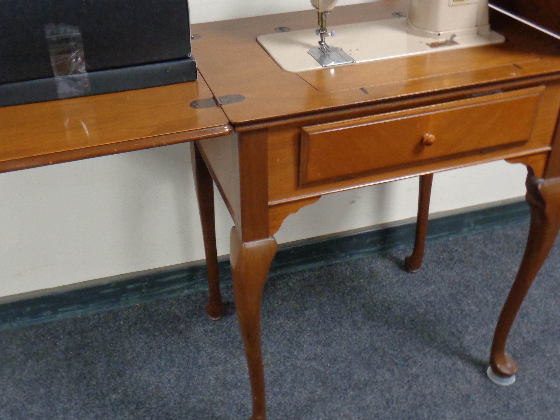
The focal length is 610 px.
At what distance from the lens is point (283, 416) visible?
155cm

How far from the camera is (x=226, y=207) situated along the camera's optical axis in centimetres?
167

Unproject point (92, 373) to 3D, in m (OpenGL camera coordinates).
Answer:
(-0.51, -0.44, -1.66)

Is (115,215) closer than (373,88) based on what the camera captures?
No

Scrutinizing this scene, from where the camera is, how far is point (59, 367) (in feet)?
5.50

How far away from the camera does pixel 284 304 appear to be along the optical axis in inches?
73.5

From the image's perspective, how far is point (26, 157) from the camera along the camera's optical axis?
901mm

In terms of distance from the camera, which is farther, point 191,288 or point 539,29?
point 191,288

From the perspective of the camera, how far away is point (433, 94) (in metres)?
1.10

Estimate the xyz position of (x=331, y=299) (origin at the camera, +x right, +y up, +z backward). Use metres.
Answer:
(0.15, -0.27, -1.89)

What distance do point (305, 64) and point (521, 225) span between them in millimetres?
1328

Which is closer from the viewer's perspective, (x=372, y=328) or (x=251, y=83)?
(x=251, y=83)

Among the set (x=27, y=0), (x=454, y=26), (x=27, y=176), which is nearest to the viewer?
(x=27, y=0)

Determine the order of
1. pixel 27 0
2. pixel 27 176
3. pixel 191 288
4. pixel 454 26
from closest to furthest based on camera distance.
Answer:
pixel 27 0 → pixel 454 26 → pixel 27 176 → pixel 191 288

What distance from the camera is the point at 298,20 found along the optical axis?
144cm

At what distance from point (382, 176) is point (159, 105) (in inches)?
17.5

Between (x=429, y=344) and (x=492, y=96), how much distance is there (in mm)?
825

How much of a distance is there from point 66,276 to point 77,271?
0.04 metres

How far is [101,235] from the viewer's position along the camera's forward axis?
1.75m

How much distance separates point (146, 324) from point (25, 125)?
3.12 feet

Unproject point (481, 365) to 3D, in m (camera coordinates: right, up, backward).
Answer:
(0.53, -0.41, -1.68)

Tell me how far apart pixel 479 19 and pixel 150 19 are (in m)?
0.68

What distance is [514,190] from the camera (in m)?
2.15
